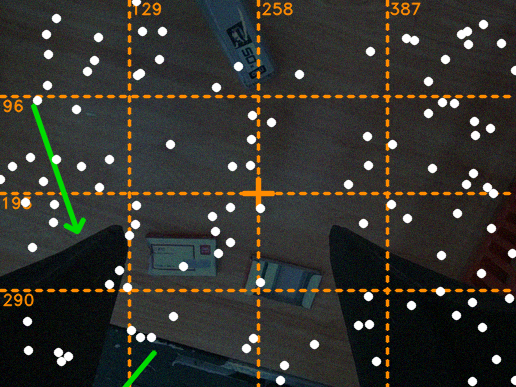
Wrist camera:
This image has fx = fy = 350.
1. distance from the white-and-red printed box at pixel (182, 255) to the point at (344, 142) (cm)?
18.1 centimetres.
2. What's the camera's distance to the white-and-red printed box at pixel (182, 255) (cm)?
32.4 centimetres.
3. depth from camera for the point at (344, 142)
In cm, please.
31.1 centimetres.
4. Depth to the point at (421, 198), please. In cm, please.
32.6 centimetres.
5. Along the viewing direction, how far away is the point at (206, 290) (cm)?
34.8 centimetres.
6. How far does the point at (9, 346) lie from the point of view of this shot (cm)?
6.6 centimetres.
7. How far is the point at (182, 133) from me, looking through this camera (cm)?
30.6 centimetres.
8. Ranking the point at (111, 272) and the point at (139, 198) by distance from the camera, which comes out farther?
The point at (139, 198).
